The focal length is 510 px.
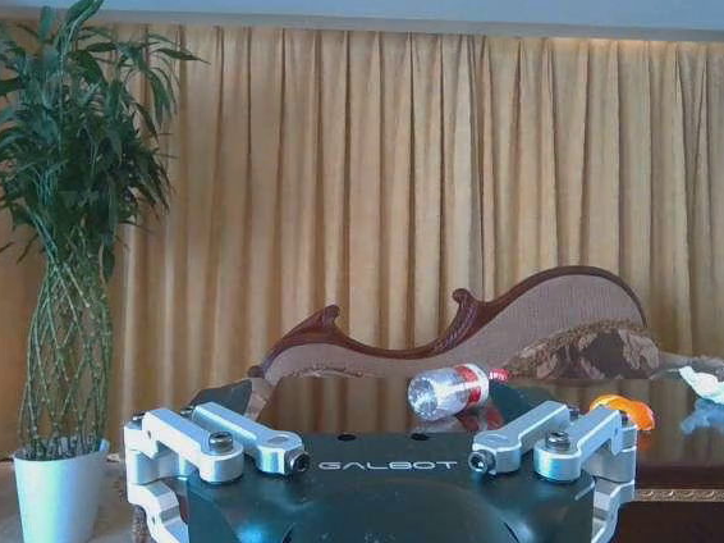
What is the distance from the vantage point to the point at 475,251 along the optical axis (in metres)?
2.671

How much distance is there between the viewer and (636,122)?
2795mm

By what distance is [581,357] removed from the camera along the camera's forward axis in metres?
1.873

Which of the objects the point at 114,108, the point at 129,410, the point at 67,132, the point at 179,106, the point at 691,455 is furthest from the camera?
the point at 179,106

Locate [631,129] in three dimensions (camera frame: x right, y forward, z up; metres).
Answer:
(1.483, 2.795, 0.779)

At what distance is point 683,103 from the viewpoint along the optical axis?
2.813m

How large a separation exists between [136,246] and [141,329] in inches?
16.88

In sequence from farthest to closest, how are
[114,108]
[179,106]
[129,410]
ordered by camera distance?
[179,106] → [129,410] → [114,108]

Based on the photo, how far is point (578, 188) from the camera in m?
2.756

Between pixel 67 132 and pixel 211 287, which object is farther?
pixel 211 287

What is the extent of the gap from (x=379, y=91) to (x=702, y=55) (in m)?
1.836

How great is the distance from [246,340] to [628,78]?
2534mm

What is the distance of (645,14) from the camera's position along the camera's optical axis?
251.4 cm

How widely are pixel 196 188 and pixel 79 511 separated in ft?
5.072

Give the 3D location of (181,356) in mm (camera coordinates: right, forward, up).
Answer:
(-932, 2551, -439)

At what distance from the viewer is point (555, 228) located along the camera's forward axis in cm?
272.9

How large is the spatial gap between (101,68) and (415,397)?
2220mm

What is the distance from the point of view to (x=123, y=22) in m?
2.591

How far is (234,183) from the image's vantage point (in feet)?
8.565

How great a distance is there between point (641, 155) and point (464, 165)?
39.52 inches

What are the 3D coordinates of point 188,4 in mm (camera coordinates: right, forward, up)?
(-846, 2409, 1302)

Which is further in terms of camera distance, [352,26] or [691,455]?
[352,26]

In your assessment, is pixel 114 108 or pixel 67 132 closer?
pixel 67 132
